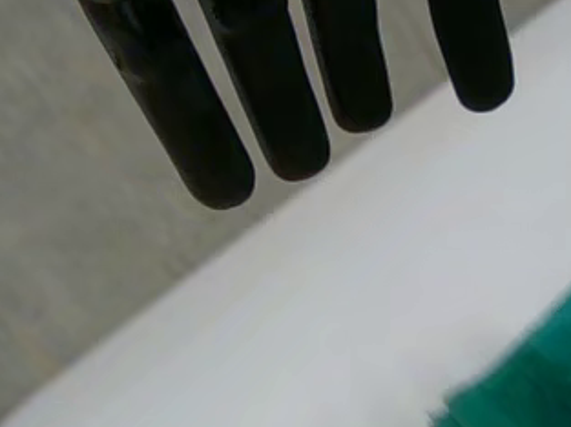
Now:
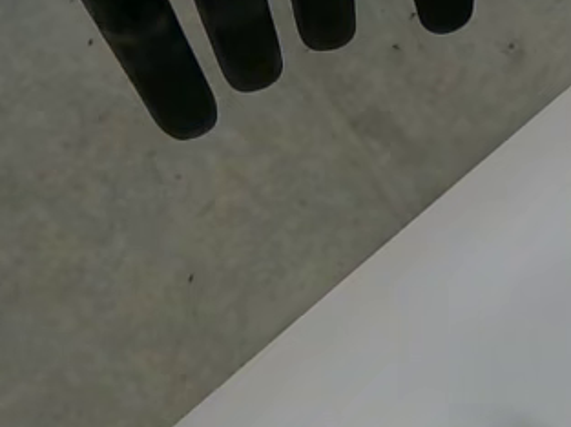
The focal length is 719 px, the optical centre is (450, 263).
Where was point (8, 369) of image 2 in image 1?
[33, 192]
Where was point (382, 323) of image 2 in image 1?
[428, 168]
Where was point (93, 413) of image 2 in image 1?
[120, 246]
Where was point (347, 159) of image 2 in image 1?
[393, 1]
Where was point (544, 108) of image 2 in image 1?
out of view
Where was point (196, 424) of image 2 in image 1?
[225, 264]
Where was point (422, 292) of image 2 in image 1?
[472, 139]
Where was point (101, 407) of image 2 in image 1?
[127, 241]
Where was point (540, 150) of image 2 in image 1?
out of view
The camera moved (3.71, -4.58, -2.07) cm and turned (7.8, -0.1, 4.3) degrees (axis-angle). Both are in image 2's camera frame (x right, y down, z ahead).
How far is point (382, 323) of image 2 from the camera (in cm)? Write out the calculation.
Match in image 1: (428, 168)
Lens distortion: small
With the camera's turn undone = (428, 168) rotated by (-7.8, 0.1, -4.3) degrees = (426, 268)
Disparity in y = 268 - 323 = -55 px
Pixels from centre = 268 - 263 = 5 px
Depth = (focal length * move down - pixels from centre * move ahead) / disparity = (719 * (-4.58) - 5 * (-2.07)) / (-55) = (-3293.02 - (-10.35)) / (-55) = -3282.67 / (-55) = 59.7 cm
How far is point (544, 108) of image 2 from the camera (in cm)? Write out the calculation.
Match in image 1: out of view, so can't triangulate
Estimated depth ~ 81.6 cm
